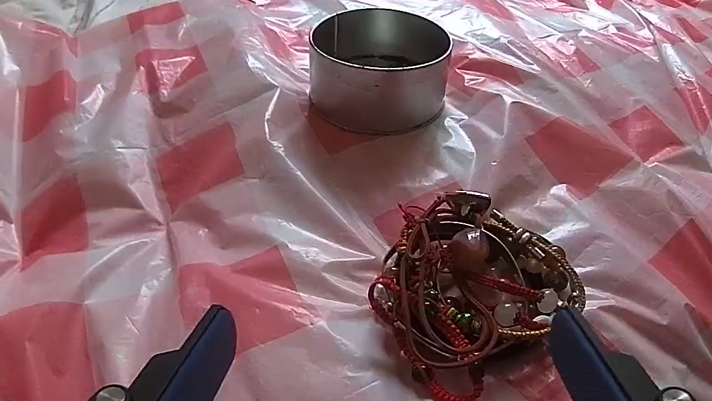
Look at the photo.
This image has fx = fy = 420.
Give me the direct distance from the round open metal tin at pixel x=380, y=79 to the red-and-white checked plastic sheet at pixel x=119, y=174. (Unit: cm) No need to be exact. Reply in plain English.
Looks like 17 centimetres.
Looking at the picture, what's the actual width of the round open metal tin at pixel x=380, y=79 (cm)? No need to be exact. Reply in plain English.
About 9 centimetres across.
So how far away from us is the round open metal tin at pixel x=380, y=79 in this picture (cm)? No need to be exact. Reply in plain English.
That's 25 centimetres.
The red-and-white checked plastic sheet at pixel x=119, y=174 is how far from the camera (cm)? No need to be exact. Reply in plain English.
Looks like 22 centimetres.
